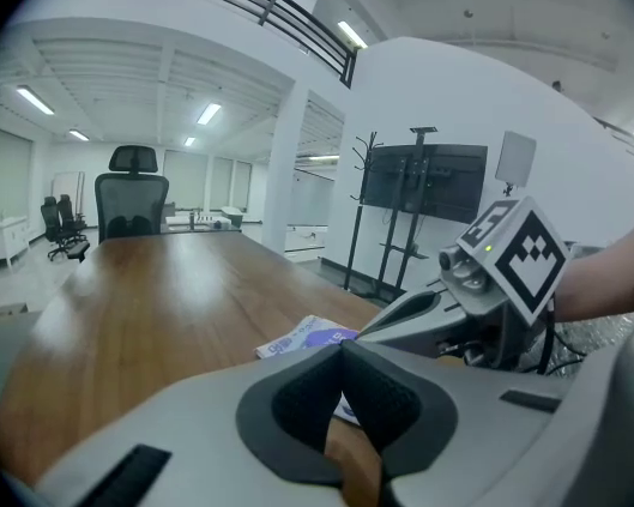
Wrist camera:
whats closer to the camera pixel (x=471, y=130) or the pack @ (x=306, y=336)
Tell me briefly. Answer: The pack @ (x=306, y=336) is closer.
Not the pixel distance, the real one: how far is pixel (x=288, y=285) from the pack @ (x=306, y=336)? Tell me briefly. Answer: Around 193 millimeters.
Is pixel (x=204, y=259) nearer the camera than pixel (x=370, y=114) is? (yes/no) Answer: Yes
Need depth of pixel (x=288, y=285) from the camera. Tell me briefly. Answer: 408 millimeters or so.
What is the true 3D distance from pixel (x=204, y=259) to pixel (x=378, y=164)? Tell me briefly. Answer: Roughly 1876 millimeters in a straight line.
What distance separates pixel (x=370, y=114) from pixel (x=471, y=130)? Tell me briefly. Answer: Approximately 1289 millimeters.
